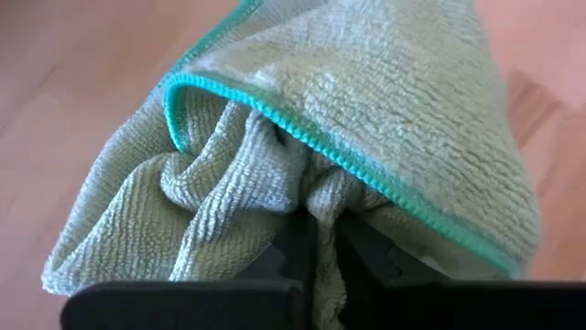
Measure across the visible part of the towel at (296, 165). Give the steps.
Actual size ~ 14.1 cm
Edge pixels: (93, 165), (521, 165)
Size in the image = 521 - 93 = 428 px
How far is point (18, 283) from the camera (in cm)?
11.4
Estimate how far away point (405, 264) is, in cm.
6.4
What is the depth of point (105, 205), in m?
0.106
